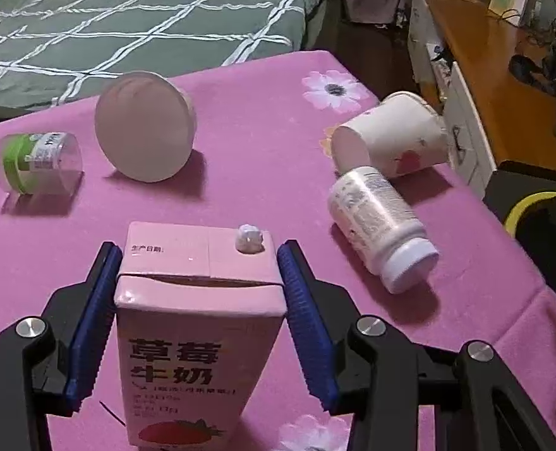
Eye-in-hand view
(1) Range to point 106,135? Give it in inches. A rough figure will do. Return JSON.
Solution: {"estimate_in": 12}
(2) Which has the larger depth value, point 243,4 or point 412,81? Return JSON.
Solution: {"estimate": "point 412,81"}
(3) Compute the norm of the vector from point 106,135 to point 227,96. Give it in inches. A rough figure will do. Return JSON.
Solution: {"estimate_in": 6}
